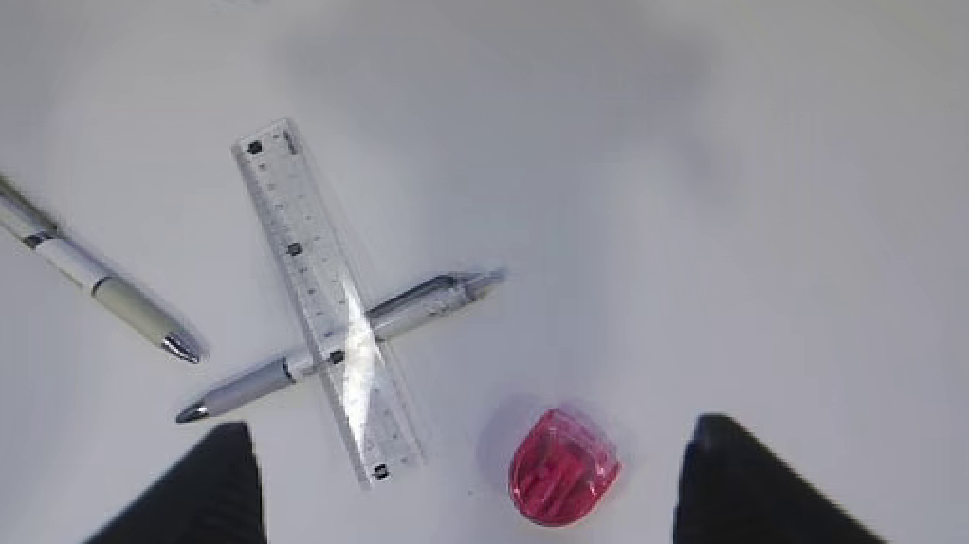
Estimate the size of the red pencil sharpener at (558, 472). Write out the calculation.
True size: about 4.4 cm
Opposite edges: (526, 517), (593, 427)
Size in pixels = sqrt((593 - 526)^2 + (517 - 427)^2) = 112 px
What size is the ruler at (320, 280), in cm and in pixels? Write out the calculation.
True size: about 15.8 cm
Opposite edges: (263, 131), (394, 474)
Size in pixels = sqrt((394 - 263)^2 + (474 - 131)^2) = 367 px
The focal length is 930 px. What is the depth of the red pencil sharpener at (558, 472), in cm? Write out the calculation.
Distance = focal length * true size / size in pixels = 930 * 4.4 / 112 = 36.5 cm
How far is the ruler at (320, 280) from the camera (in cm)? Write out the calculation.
Distance = focal length * true size / size in pixels = 930 * 15.8 / 367 = 40.0 cm
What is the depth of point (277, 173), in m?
0.403
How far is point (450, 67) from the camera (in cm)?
39.4
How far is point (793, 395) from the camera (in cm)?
36.3
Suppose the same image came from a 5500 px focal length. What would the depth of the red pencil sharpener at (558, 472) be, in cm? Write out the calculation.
Distance = focal length * true size / size in pixels = 5500 * 4.4 / 112 = 216.1 cm
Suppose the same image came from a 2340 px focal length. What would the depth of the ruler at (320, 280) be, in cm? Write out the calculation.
Distance = focal length * true size / size in pixels = 2340 * 15.8 / 367 = 100.7 cm
